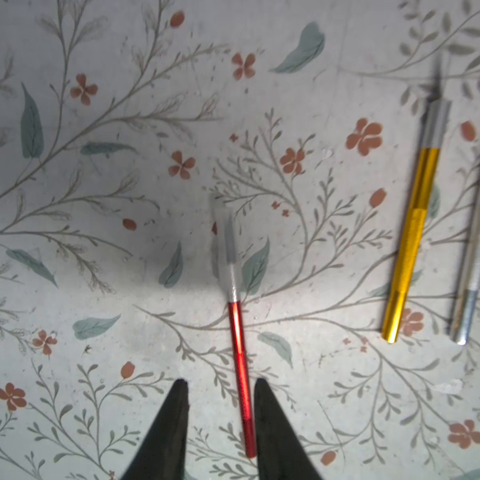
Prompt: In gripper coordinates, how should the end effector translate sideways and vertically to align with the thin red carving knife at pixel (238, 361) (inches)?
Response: right by 0.5; down by 1.4

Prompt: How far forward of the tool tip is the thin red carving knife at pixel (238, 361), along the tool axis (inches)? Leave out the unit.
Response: 1.7

